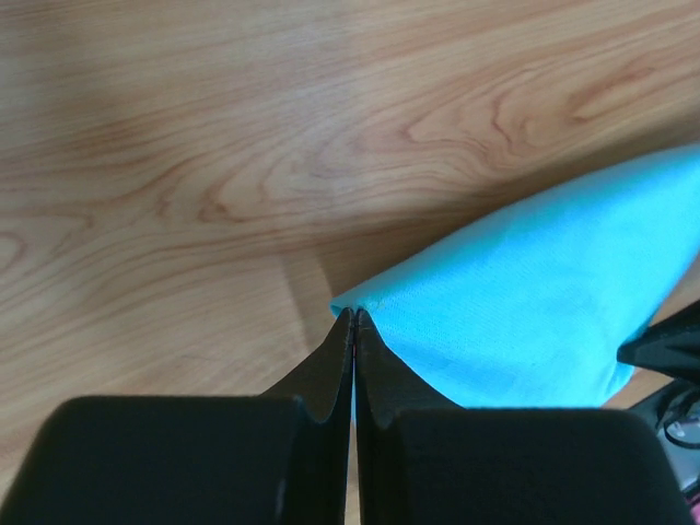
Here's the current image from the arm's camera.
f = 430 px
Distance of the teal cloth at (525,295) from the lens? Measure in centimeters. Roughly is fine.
21 centimeters
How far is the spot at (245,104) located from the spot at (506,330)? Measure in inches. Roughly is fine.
6 inches
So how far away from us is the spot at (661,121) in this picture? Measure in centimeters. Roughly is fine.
21 centimeters
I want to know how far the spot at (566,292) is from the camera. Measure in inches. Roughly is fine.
9 inches
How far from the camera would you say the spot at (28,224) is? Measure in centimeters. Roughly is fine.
12 centimeters
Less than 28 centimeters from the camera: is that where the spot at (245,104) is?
yes
